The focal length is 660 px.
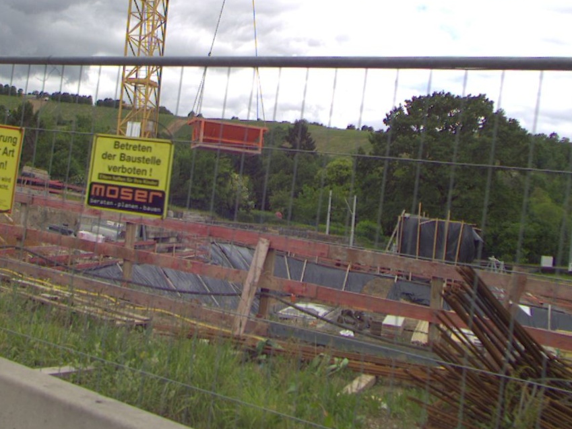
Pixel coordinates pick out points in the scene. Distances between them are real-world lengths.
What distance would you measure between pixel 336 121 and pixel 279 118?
0.22 metres

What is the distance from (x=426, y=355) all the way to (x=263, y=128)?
14.2m

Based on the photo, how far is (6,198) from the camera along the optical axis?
292 centimetres

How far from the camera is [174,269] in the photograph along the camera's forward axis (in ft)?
28.0

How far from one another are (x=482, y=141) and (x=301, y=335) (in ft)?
155

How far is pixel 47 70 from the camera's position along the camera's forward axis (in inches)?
109

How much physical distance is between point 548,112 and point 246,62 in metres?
1.01

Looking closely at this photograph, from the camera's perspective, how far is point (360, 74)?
2.32 meters

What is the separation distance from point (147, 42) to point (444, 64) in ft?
123

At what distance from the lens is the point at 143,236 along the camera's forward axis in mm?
2588

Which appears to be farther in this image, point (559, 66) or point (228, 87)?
point (228, 87)

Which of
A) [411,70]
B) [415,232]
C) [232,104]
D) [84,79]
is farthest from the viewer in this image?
[415,232]

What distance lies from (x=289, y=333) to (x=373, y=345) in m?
4.85

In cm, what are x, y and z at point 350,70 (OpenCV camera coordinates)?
(21, -46, 225)

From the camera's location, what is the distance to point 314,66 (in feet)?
7.50

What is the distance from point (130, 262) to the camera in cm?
887

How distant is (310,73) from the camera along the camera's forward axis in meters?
2.39

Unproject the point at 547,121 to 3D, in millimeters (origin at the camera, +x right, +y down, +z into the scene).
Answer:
(763, -267, 2060)

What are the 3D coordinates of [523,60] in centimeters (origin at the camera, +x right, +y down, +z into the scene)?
(69, -44, 203)

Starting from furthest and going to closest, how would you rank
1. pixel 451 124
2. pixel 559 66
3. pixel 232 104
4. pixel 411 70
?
1. pixel 451 124
2. pixel 232 104
3. pixel 411 70
4. pixel 559 66

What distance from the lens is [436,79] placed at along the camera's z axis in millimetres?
2118

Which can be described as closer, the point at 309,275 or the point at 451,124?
the point at 309,275

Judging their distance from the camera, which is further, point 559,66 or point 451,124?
point 451,124
